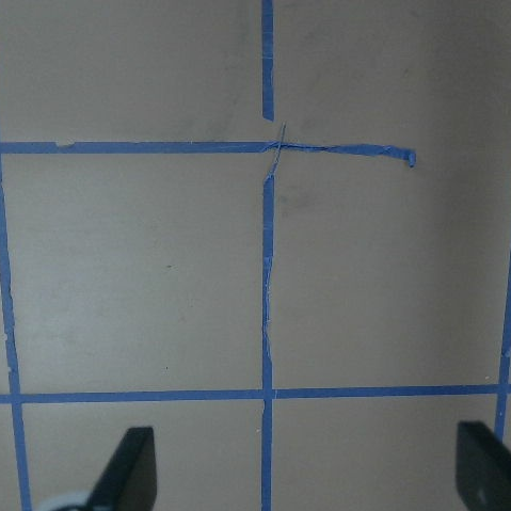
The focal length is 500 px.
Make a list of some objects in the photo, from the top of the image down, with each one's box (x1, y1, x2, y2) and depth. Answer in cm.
1. blue tape: [261, 0, 274, 122], 44.1 cm
2. blue tape: [0, 141, 416, 166], 45.9 cm

